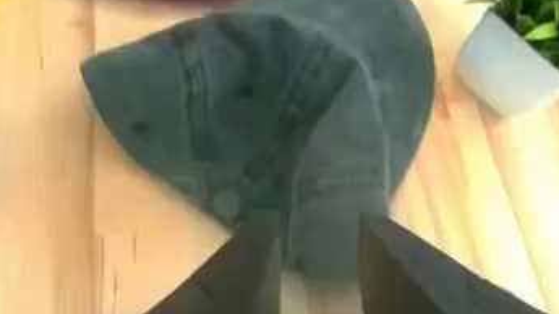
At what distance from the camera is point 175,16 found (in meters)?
0.342

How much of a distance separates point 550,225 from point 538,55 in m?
0.112

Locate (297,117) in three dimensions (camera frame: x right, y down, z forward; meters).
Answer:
(0.010, -0.022, 0.293)

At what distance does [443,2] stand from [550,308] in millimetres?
226

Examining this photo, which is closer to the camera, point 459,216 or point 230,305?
point 230,305

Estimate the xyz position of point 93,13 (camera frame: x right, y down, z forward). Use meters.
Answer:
(-0.120, -0.093, 0.334)

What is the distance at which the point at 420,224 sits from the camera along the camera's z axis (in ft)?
1.049

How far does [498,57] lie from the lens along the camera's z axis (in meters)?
0.324

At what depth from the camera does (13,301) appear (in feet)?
0.848

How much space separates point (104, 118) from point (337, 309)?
0.538 ft

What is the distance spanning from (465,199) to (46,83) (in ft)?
0.876

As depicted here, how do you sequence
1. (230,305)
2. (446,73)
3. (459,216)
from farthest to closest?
(446,73) > (459,216) > (230,305)

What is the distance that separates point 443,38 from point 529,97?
81 millimetres

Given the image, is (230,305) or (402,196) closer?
(230,305)

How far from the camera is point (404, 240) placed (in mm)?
90

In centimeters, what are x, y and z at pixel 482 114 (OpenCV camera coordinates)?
(14.0, -3.0, 36.2)

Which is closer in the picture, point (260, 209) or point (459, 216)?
point (260, 209)

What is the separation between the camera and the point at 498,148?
1.159ft

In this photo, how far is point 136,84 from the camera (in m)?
0.281

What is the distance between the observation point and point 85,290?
267 millimetres

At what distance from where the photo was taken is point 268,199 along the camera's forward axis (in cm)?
29.2

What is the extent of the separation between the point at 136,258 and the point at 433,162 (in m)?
0.191

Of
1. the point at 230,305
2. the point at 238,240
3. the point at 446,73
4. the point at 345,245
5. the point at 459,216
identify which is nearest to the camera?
the point at 230,305
